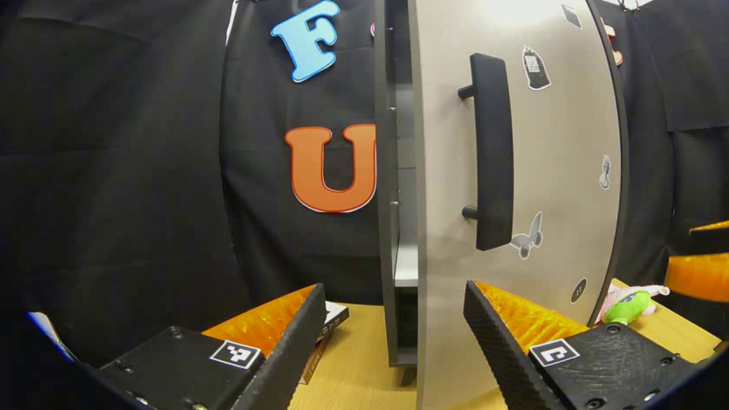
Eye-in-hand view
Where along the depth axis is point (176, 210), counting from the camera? 36.7 cm, roughly.
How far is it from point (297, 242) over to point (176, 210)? Best guess: 20.6 cm.
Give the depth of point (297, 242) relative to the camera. Approximately 44.2 cm.
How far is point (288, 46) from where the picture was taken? Depth: 39.7 cm.
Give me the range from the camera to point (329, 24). 38.2 cm, roughly.
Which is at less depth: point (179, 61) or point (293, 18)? Point (179, 61), by the look of it.
